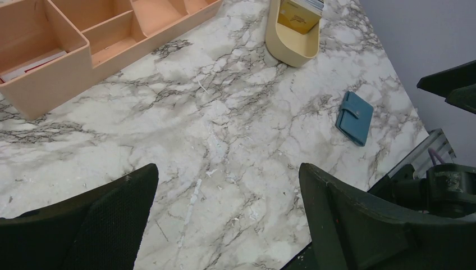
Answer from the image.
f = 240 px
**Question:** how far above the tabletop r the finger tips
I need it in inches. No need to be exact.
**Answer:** 8 in

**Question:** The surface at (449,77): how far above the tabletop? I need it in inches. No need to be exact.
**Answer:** 9 in

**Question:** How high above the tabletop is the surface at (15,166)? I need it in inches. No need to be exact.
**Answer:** 0 in

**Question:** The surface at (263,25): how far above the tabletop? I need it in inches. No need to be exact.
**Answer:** 0 in

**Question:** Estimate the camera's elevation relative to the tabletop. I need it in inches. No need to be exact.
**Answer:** 13 in

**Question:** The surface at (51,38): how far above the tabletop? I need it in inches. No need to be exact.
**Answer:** 1 in

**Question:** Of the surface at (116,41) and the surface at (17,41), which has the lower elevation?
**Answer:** the surface at (116,41)

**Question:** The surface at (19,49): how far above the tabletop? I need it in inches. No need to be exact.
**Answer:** 1 in

